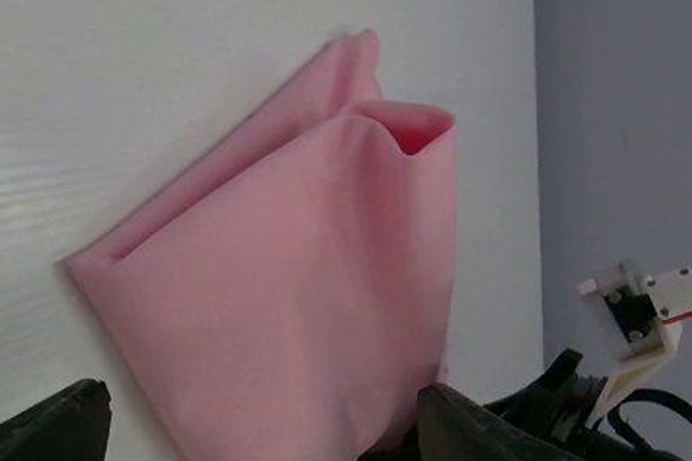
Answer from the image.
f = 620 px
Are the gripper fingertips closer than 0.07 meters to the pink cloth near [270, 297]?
no
